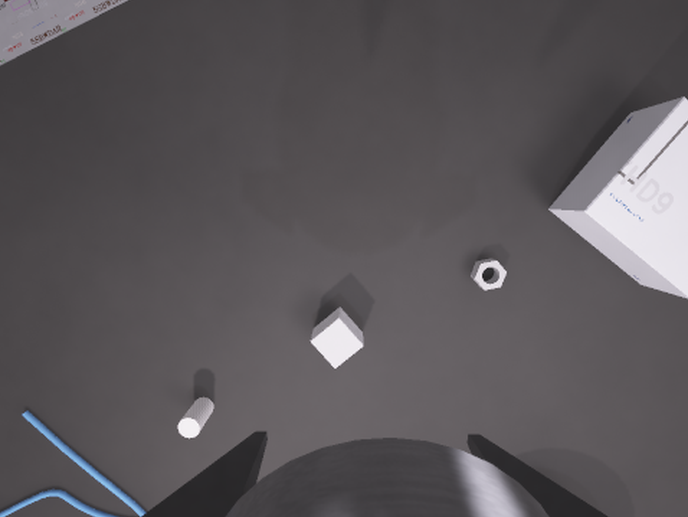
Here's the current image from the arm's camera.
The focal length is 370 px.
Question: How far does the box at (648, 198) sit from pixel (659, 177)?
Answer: ~1.3 cm

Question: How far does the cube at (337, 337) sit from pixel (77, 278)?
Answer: ~20.0 cm

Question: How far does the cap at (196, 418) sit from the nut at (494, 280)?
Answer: ~23.3 cm

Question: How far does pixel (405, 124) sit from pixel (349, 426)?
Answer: ~22.9 cm

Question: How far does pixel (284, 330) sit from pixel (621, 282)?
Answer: ~24.7 cm

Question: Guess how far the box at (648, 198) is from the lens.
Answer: ~22.0 cm

